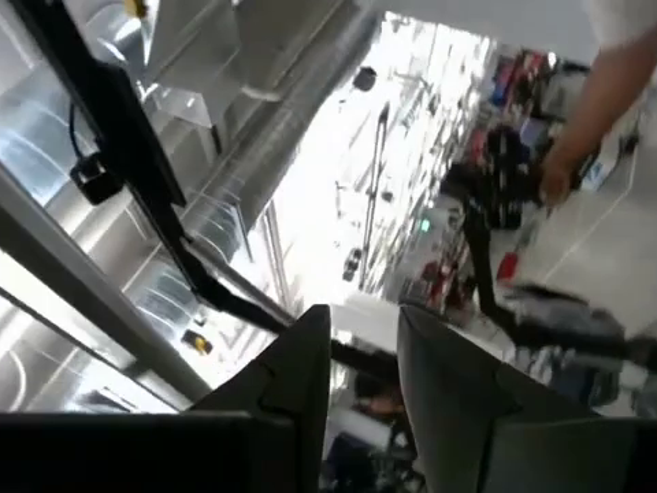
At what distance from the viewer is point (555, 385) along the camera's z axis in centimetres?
247.7

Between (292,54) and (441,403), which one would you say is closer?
(441,403)

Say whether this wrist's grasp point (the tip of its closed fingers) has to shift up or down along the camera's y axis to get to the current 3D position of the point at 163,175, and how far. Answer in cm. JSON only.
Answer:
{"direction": "up", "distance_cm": 11.9}

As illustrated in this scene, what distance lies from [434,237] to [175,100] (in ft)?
14.221

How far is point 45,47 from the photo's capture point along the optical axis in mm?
405

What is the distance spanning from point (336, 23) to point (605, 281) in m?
3.187

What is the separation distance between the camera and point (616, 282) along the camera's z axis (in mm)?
3611

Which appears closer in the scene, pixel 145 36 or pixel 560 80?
pixel 145 36

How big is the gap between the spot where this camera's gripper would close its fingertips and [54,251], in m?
1.238

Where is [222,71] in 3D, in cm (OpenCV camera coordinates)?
(-49.7, -81.8, 208.2)

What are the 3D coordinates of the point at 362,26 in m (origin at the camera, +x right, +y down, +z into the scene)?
(0.281, -1.842, 3.719)

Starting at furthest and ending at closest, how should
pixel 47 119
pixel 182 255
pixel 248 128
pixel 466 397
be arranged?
1. pixel 248 128
2. pixel 47 119
3. pixel 182 255
4. pixel 466 397

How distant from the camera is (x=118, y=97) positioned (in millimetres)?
492

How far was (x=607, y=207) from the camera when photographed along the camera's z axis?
4.348 meters

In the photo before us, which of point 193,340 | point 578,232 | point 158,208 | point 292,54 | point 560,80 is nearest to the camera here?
point 158,208

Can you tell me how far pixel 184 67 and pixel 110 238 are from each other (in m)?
1.103

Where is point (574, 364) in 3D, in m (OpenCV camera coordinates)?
(1.326, 0.640, 2.366)

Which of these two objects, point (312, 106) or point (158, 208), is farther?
point (312, 106)

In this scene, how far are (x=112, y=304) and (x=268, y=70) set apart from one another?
2015mm

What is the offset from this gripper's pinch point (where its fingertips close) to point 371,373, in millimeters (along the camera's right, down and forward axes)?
(73, 225, 747)

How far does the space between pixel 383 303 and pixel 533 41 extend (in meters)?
3.427

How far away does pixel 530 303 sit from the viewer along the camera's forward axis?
7.537 ft

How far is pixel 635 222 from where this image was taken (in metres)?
3.722

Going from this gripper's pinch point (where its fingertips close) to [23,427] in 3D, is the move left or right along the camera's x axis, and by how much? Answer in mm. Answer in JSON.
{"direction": "left", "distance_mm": 35}

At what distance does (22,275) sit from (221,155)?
218.8cm

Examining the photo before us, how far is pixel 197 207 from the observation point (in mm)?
2879

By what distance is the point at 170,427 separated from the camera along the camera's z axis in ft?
0.115
